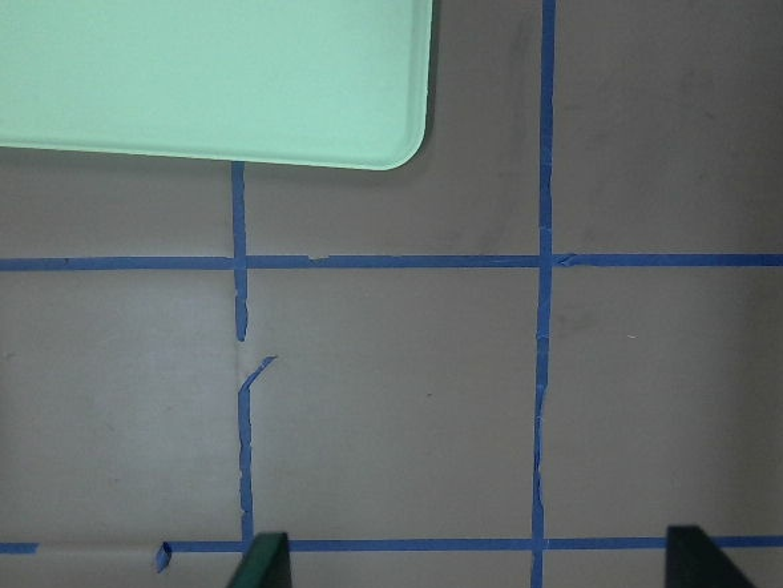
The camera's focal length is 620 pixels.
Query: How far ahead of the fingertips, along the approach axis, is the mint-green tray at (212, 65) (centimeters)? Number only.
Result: 32.3
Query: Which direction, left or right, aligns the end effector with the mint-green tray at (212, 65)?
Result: left
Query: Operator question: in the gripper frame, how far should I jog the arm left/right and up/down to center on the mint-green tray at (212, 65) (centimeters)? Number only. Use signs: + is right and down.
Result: (-17.7, -21.6)
